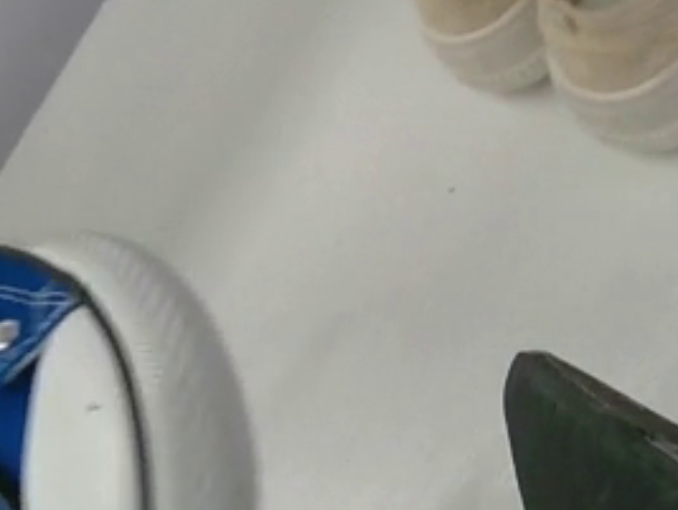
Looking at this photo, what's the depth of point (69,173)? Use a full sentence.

From where the picture was taken, point (69,173) is about 0.791 meters away.

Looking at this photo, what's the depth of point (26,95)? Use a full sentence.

From where the picture was taken, point (26,95) is about 0.913 meters away.

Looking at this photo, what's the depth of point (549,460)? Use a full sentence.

From where the picture was taken, point (549,460) is about 0.135 meters away.

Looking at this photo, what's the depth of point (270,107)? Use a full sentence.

From where the picture was taken, point (270,107) is about 0.658 meters away.

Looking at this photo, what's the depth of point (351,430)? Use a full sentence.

From where the picture was taken, point (351,430) is about 0.520 meters away.

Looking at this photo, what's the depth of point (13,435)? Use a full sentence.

From where the picture was taken, point (13,435) is about 0.239 meters away.

